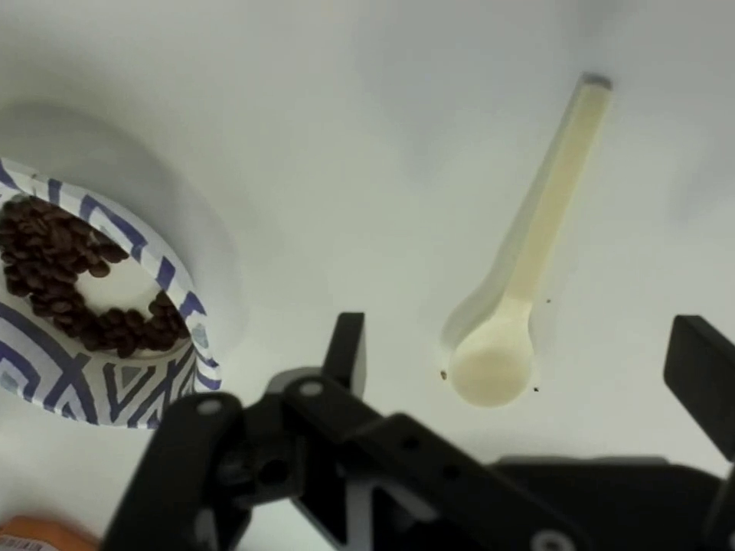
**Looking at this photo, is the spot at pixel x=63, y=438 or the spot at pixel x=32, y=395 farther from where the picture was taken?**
The spot at pixel x=63, y=438 is the more distant one.

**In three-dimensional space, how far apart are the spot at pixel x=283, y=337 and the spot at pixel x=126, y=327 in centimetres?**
I'd say 8 centimetres.

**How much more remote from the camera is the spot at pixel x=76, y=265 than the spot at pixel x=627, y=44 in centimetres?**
It's 11 centimetres farther away.

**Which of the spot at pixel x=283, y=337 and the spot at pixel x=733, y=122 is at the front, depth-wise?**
It looks like the spot at pixel x=733, y=122 is nearer.

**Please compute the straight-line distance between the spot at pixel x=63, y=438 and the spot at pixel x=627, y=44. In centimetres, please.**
Approximately 40 centimetres.

